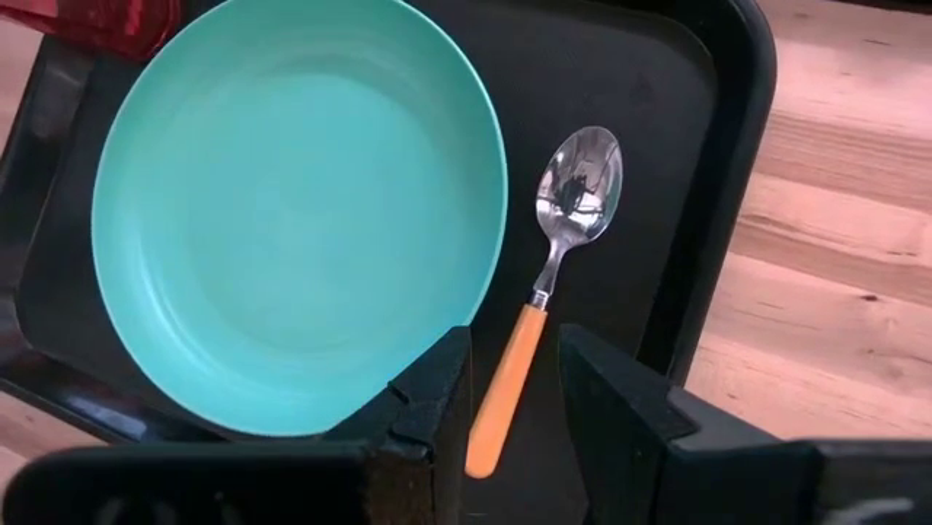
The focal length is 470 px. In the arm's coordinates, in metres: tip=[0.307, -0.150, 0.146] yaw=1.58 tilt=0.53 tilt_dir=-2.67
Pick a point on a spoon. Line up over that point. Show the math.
Spoon: pixel (561, 219)
Where the gripper would land: (564, 329)
Gap right in the image ≈ 0.001 m
Gap up in the image ≈ 0.058 m
Image right, in the arm's axes = (cos(yaw), sin(yaw)) = (cos(1.58), sin(1.58)) = (-0.009, 1.000)
Image up, in the arm's axes = (-sin(yaw), cos(yaw)) = (-1.000, -0.009)
Move = gap right · image right + gap up · image up = 0.001 · (-0.009, 1.000) + 0.058 · (-1.000, -0.009) = (-0.058, 0.000) m
Goal = tip + move = (0.307, -0.150) + (-0.058, 0.000) = (0.249, -0.150) m
Distance to move = √((-0.058)² + 0.000²) = 0.058 m
Lined up before moving (within 0.02 m)? 0.058 ≥ 0.02, so no
